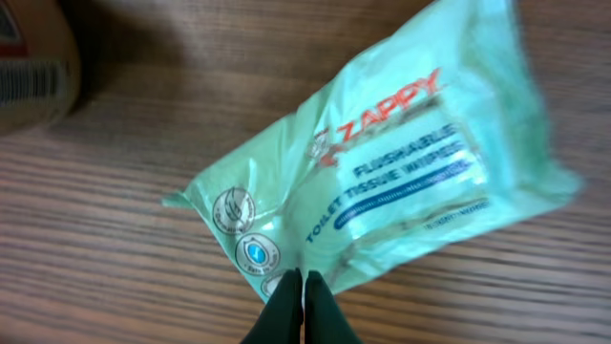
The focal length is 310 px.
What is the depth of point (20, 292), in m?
0.185
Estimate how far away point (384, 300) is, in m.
0.150
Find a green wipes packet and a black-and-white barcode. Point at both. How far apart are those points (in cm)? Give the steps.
Green wipes packet: pixel (406, 163), depth ≈ 11.4 cm
Black-and-white barcode: pixel (31, 77), depth ≈ 10.5 cm
Offset across the image ≈ 13.4 cm
Depth offset = 11.4 - 10.5 = 0.9 cm
Distance = √(offset across the image² + depth offset²) = √(13.4² + 0.9²) = 13.4 cm
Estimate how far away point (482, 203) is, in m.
0.119
